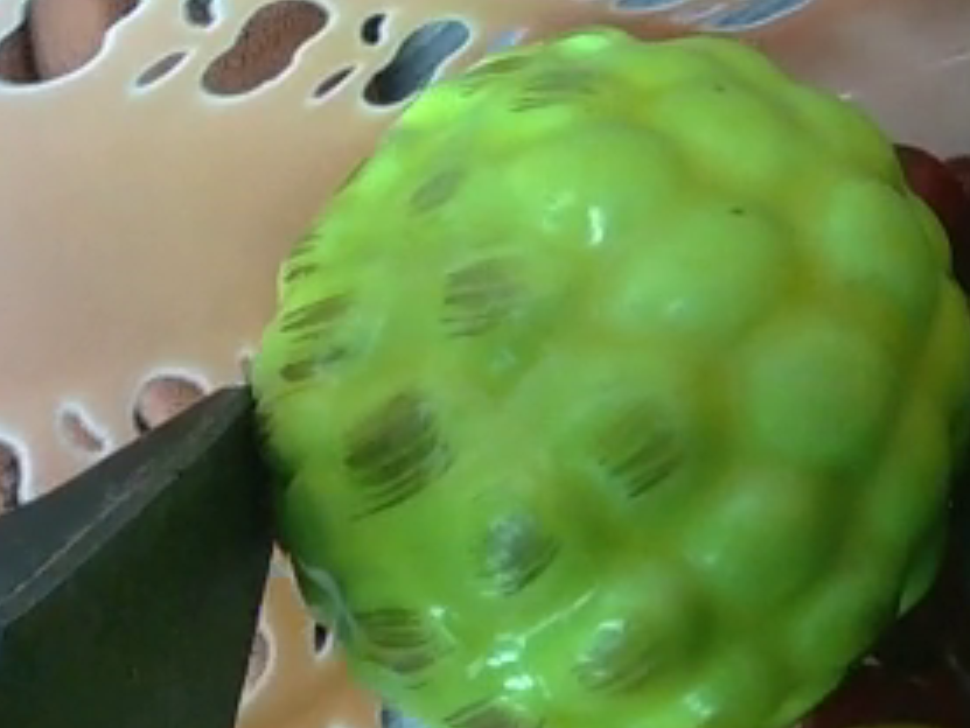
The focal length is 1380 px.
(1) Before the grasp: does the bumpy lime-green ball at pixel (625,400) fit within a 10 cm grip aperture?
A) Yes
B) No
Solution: A
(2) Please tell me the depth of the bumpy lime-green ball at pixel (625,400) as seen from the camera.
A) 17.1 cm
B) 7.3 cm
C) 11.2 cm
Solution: C
